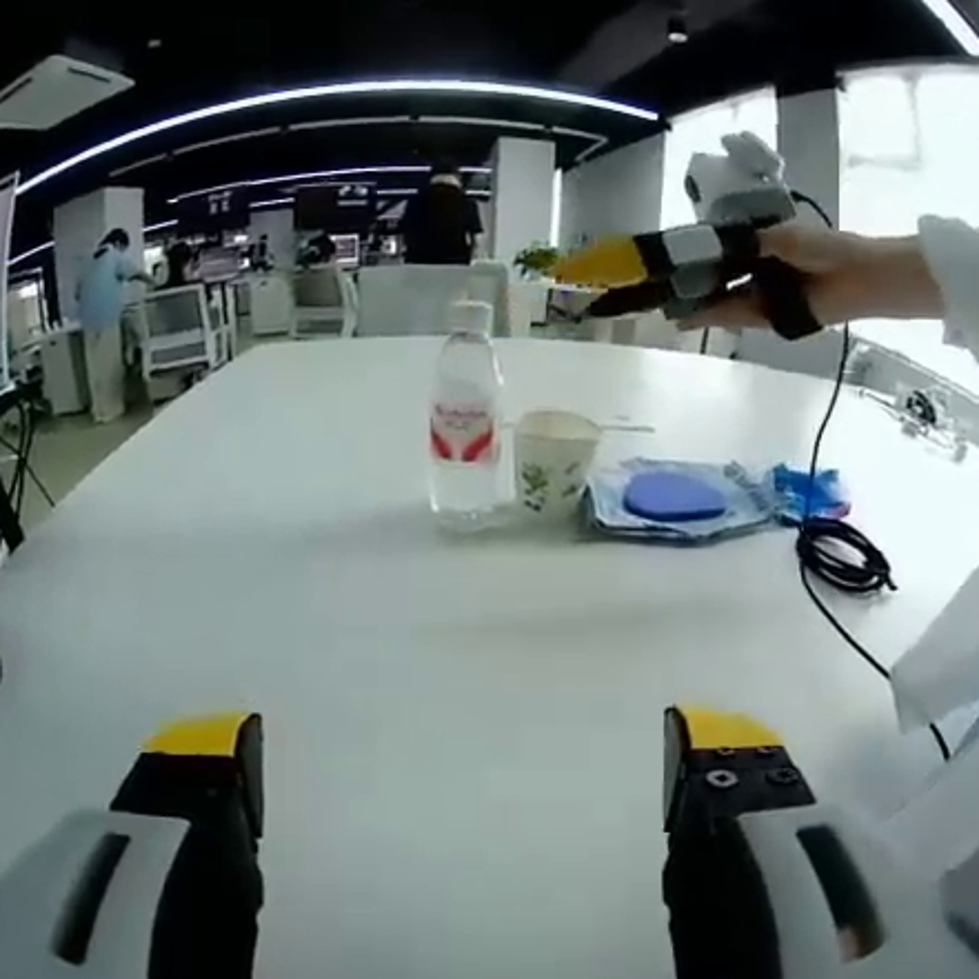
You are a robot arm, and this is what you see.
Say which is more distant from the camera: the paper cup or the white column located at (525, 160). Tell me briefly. The white column.
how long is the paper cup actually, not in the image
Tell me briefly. I'd guess 0.1 m.
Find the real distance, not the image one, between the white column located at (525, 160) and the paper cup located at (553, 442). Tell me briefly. It comes to 6.2 m.
